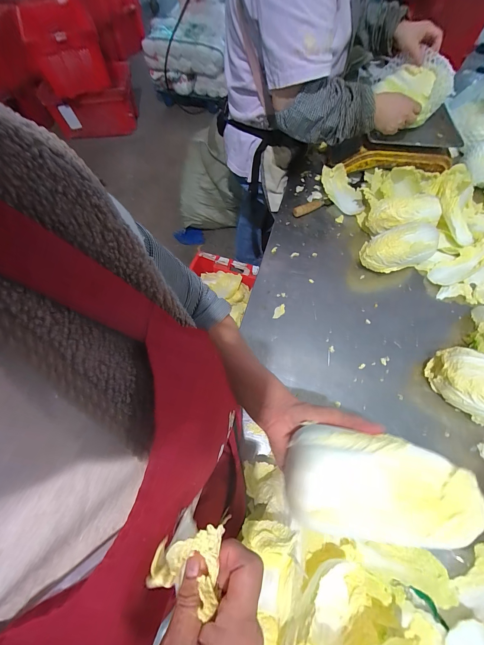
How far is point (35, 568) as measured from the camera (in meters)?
0.149

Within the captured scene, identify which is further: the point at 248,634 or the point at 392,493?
the point at 392,493

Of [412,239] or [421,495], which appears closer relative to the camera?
[421,495]

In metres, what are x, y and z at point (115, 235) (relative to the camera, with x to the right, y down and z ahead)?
(-0.082, -0.056, 0.178)

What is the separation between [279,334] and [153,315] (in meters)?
0.427

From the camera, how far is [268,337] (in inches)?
23.75

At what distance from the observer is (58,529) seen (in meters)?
0.156

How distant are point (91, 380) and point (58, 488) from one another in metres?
0.067

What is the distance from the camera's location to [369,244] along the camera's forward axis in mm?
636

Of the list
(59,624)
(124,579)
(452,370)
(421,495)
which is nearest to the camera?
(59,624)

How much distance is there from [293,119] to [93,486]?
0.769 metres

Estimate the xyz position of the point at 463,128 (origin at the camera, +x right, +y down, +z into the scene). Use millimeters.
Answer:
(746, -651, 922)

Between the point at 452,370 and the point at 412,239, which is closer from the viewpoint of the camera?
the point at 452,370

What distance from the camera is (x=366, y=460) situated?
0.784ft

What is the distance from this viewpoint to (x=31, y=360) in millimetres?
145

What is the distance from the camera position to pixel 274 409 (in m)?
0.321

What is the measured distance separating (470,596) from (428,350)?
40.3 centimetres

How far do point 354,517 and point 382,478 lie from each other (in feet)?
0.128

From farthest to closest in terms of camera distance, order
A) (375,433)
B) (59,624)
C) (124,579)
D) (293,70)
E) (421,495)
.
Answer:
1. (293,70)
2. (375,433)
3. (421,495)
4. (124,579)
5. (59,624)

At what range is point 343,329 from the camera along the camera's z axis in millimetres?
614

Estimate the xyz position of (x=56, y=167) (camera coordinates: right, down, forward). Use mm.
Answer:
(-106, -89, 157)

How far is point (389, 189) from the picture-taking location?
70.3cm

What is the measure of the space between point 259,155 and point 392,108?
35.0 centimetres
